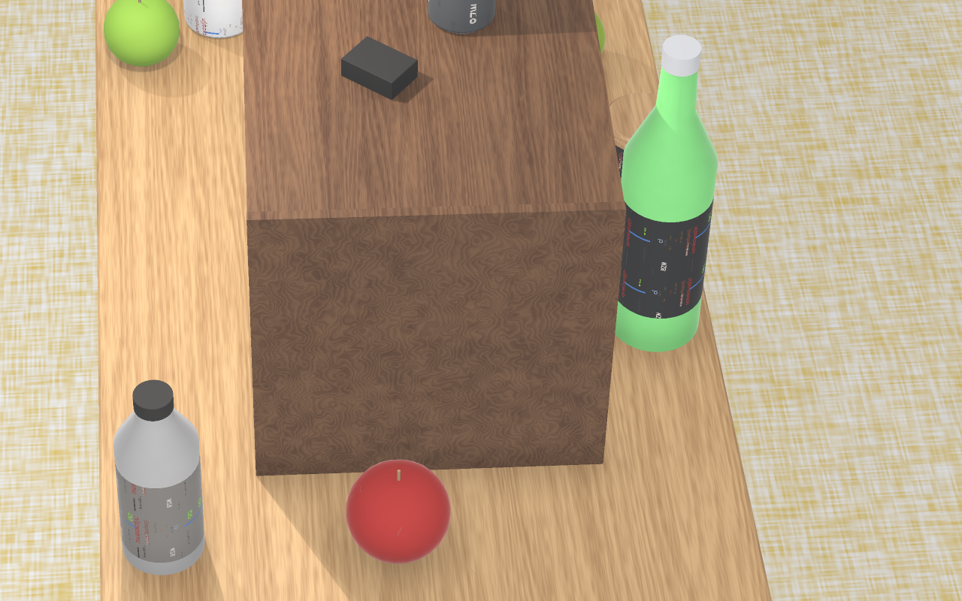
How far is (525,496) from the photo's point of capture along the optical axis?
2.31 metres

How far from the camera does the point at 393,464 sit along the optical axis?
2232 millimetres

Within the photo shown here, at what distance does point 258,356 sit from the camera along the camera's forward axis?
7.276 ft

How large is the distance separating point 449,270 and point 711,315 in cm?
129.4

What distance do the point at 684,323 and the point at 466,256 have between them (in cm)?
31.6

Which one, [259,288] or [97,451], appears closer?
[259,288]

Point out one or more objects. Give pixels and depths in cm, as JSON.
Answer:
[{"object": "block", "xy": [379, 67], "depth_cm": 221.3}]

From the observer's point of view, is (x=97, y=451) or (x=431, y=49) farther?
(x=97, y=451)

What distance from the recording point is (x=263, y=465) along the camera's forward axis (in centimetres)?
230.7

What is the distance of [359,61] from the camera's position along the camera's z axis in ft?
7.28

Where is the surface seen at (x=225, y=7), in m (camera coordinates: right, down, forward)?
(-0.236, -0.270, 2.665)

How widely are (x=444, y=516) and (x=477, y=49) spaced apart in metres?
0.36

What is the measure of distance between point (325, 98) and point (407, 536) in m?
0.34

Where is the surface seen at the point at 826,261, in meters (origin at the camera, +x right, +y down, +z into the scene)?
(0.417, -0.047, 3.495)

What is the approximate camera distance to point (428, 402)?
89.31 inches

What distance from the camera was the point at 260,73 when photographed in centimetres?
223.2

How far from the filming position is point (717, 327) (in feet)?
11.19
